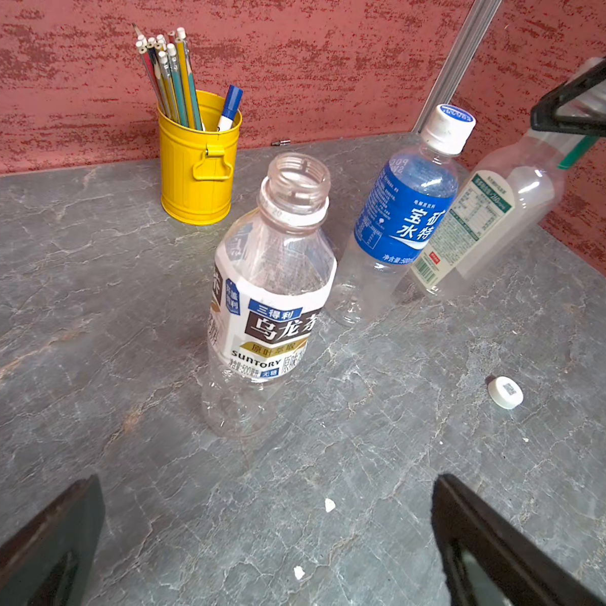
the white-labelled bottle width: 6 cm.
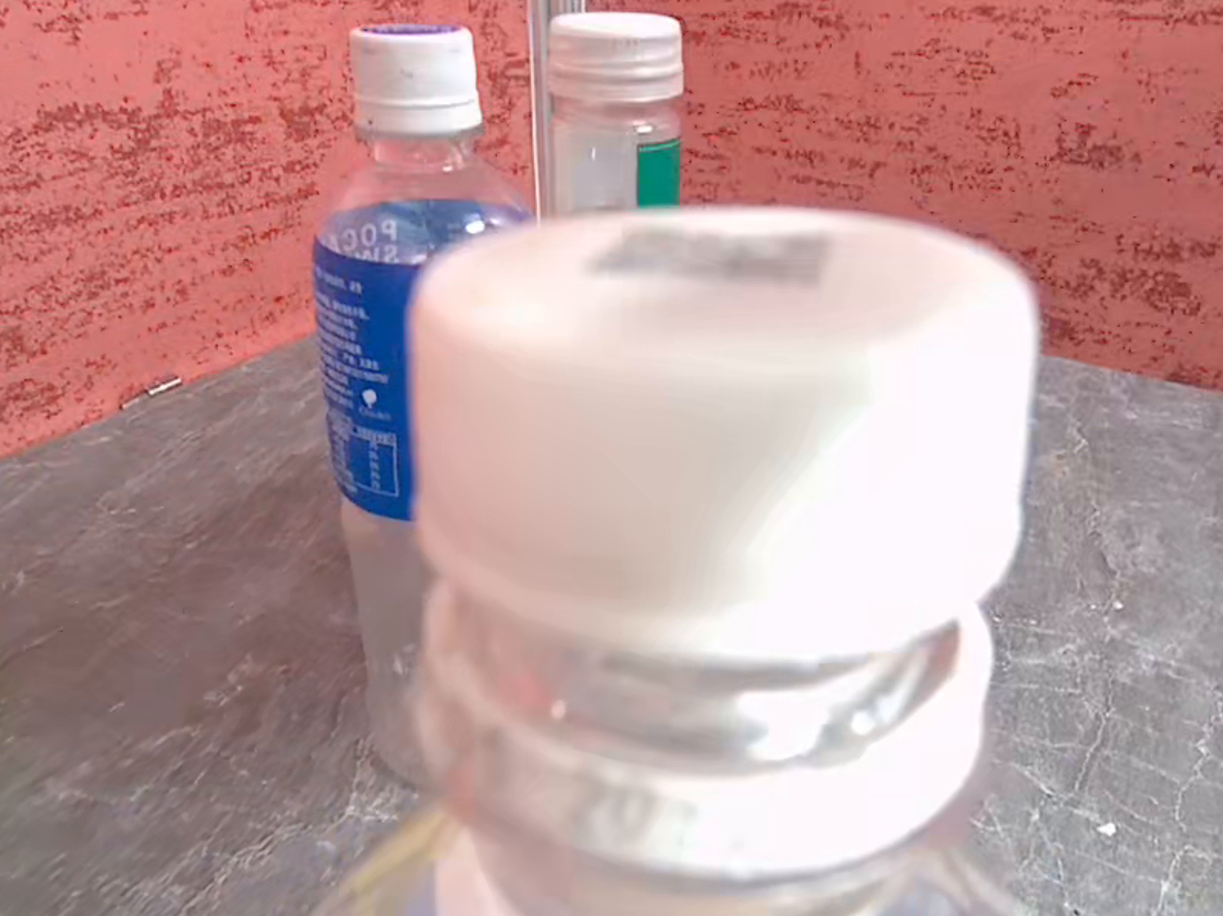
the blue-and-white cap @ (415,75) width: 3 cm.
